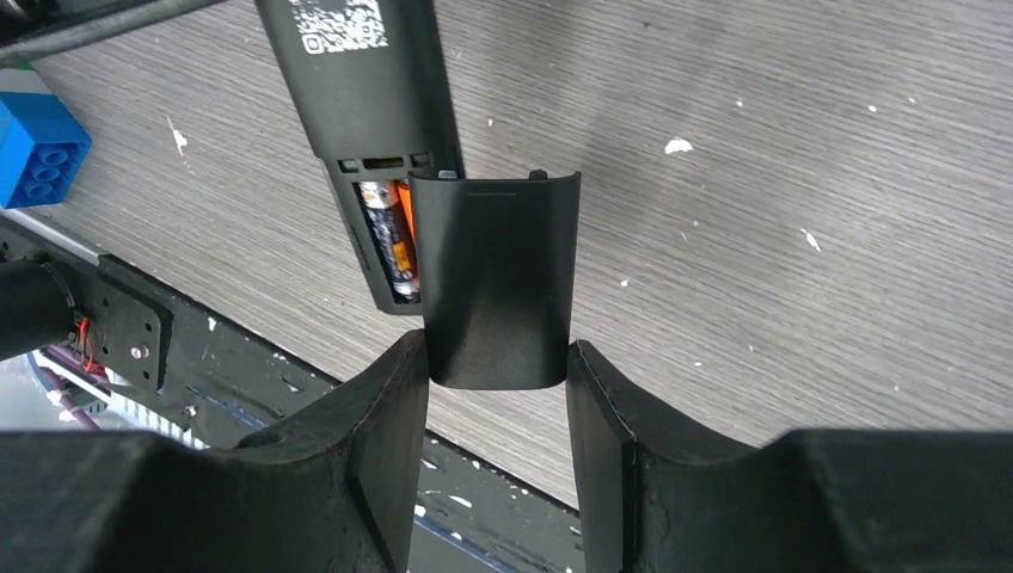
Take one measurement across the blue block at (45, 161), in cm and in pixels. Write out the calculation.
Real size ≈ 7.1 cm
Opposite edges: (45, 94), (45, 203)
Size in pixels = 203 - 94 = 109 px
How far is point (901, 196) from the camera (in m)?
0.190
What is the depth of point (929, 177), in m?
0.185
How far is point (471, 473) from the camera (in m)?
0.297
